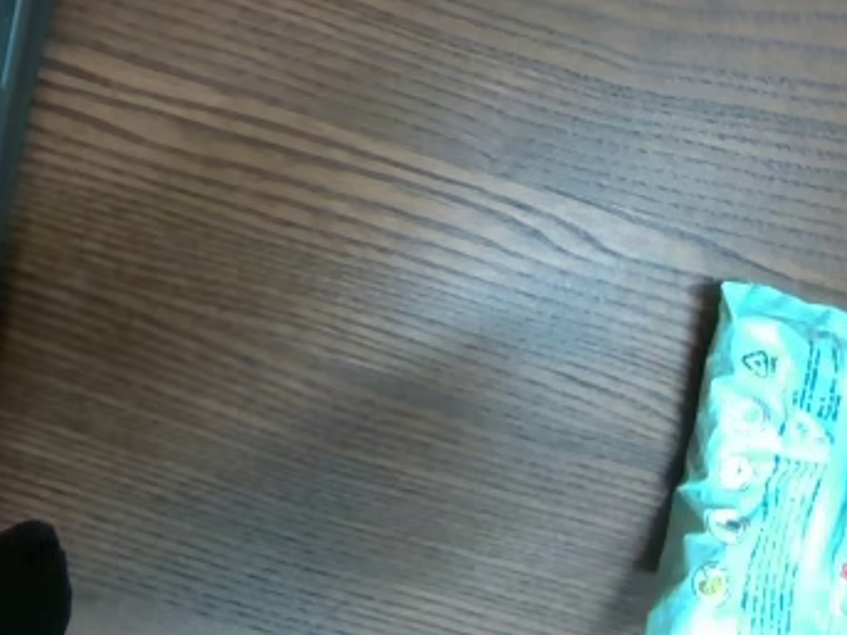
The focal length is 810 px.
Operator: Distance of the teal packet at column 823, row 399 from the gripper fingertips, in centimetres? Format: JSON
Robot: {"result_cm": 19.0}
